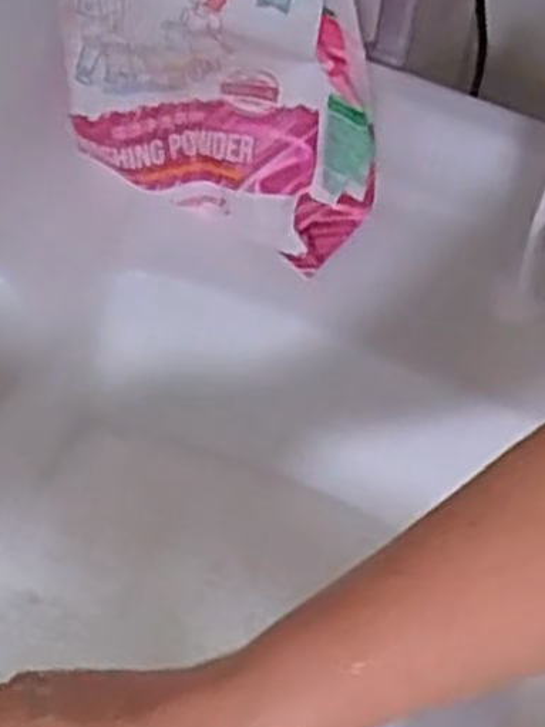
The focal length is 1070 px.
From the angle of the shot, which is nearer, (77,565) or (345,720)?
(345,720)

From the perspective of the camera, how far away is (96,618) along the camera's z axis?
1.854 ft

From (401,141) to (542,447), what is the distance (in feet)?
1.07

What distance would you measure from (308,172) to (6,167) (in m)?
0.15

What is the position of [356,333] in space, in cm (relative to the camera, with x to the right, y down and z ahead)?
(4.5, -1.5, 57.5)

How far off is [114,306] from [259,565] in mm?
161

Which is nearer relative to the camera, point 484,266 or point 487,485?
point 487,485

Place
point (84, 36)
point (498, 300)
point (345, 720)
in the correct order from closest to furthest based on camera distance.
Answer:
point (345, 720) → point (84, 36) → point (498, 300)

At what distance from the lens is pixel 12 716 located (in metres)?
0.31

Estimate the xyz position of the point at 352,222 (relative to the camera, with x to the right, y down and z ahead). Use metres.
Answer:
(0.044, -0.076, 0.594)

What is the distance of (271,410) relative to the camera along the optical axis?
59.7cm

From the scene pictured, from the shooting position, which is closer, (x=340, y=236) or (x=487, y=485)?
(x=487, y=485)

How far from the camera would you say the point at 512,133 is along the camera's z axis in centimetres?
59.8

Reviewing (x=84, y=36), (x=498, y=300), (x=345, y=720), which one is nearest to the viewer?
(x=345, y=720)

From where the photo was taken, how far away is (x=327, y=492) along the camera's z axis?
1.979ft

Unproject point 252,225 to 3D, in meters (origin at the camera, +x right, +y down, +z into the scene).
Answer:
(-0.010, -0.072, 0.576)

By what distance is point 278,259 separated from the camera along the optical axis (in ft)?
1.92

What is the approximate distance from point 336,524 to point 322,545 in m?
0.02

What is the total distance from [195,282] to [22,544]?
0.17 m

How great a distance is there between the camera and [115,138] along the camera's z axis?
0.56m

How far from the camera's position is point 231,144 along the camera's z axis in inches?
22.35

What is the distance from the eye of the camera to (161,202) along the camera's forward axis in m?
0.58

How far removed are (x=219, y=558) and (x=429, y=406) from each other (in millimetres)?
139
